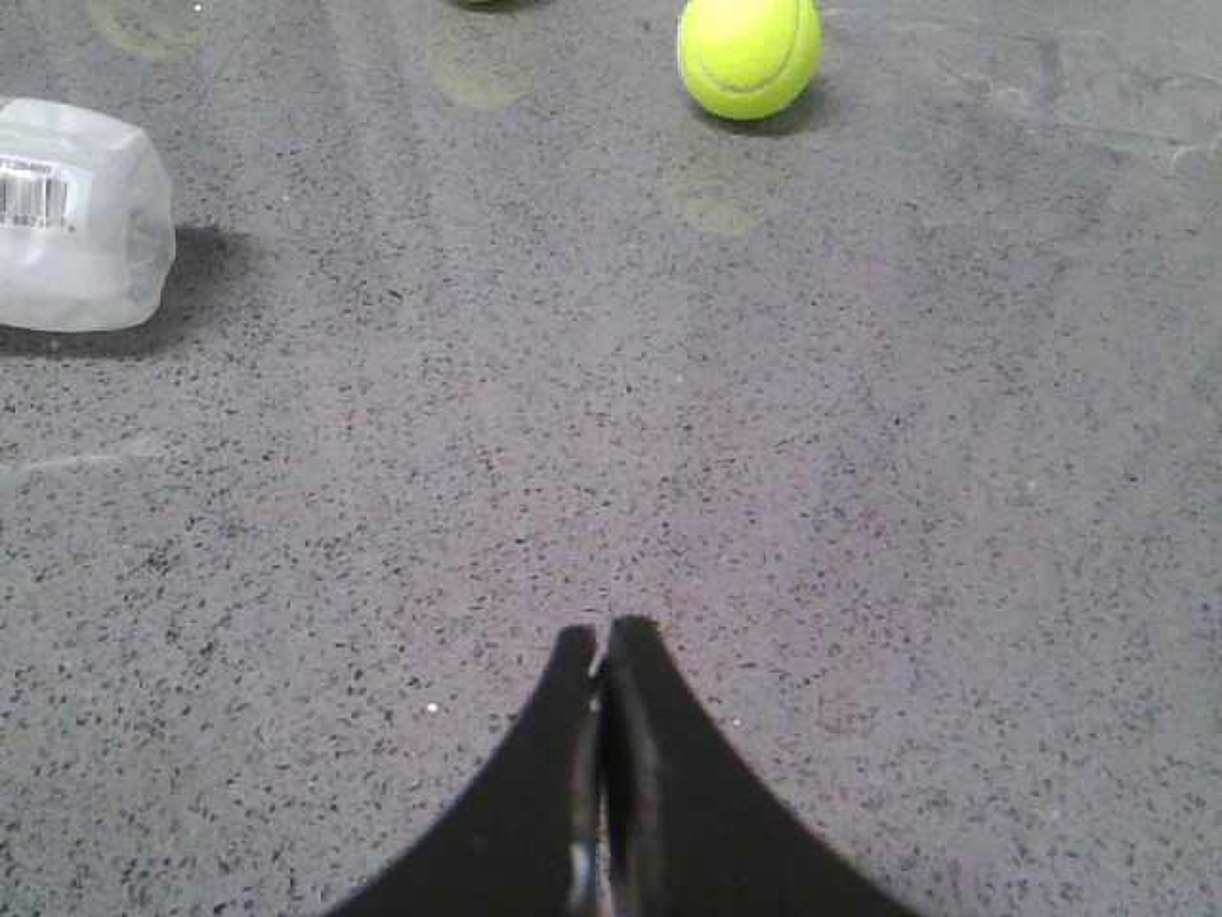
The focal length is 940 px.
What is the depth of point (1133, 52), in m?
0.541
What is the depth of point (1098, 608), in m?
0.283
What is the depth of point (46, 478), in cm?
29.2
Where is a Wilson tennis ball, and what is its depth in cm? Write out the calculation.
Location: (749, 52)
Endpoints: (678, 60), (818, 60)
Span in the image = 818 - 678 = 140 px
Actual span: about 6.4 cm
Depth = focal length * actual span / span in the image = 940 * 6.4 / 140 = 43.0 cm
